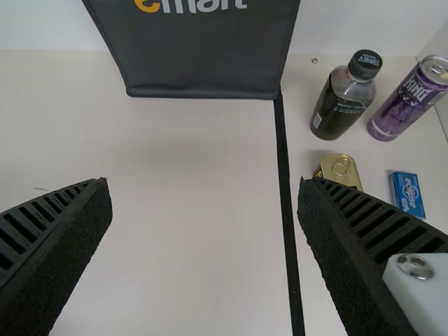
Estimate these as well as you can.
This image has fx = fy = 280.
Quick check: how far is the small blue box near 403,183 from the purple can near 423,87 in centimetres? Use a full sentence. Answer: The distance of the small blue box near 403,183 from the purple can near 423,87 is about 15.8 centimetres.
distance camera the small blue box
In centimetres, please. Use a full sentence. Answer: The distance between the camera and the small blue box comes out to 45.1 centimetres.
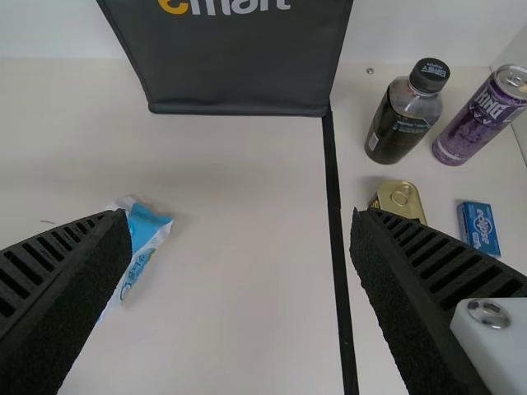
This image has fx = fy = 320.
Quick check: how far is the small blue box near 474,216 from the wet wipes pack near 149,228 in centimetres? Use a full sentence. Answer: The distance of the small blue box near 474,216 from the wet wipes pack near 149,228 is about 44.5 centimetres.
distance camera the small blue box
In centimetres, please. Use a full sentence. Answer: The distance between the camera and the small blue box comes out to 45.1 centimetres.
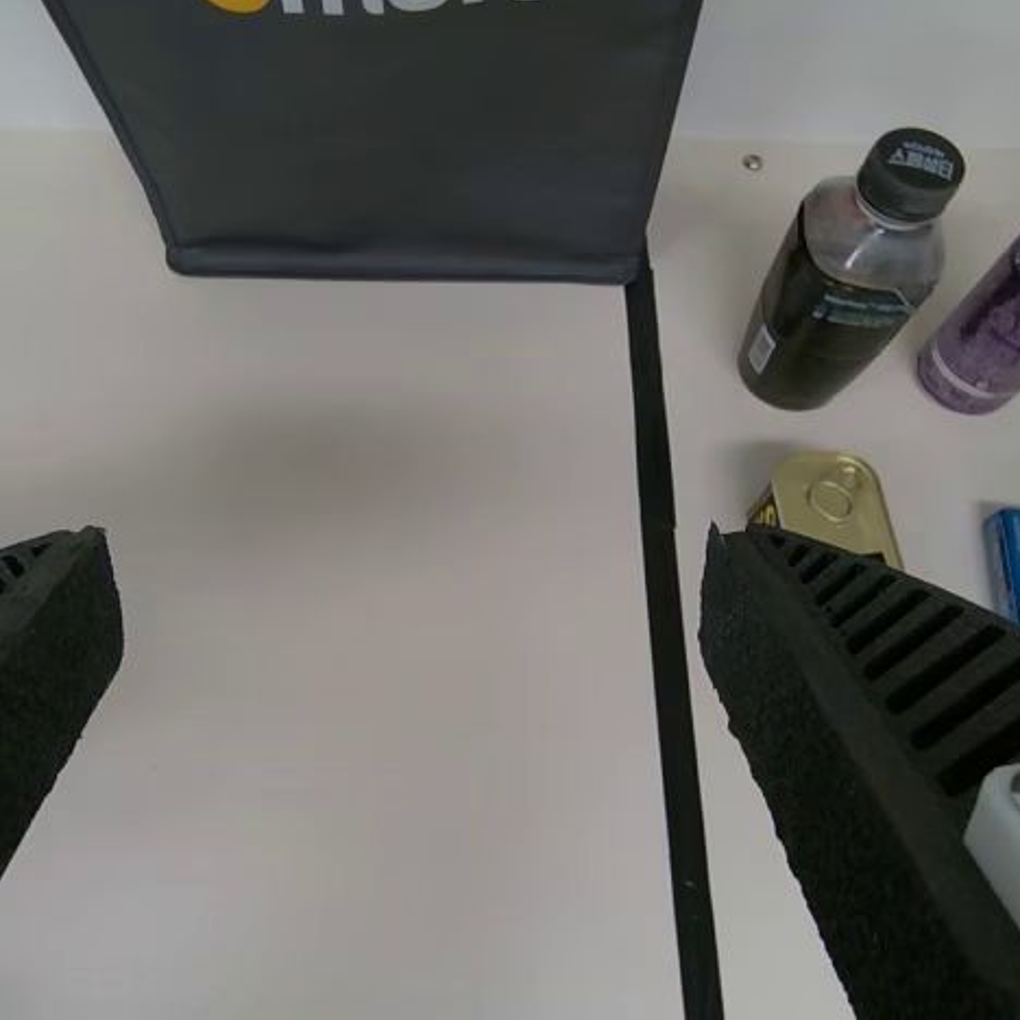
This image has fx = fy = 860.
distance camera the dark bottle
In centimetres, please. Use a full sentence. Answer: The distance between the camera and the dark bottle comes out to 39.5 centimetres.
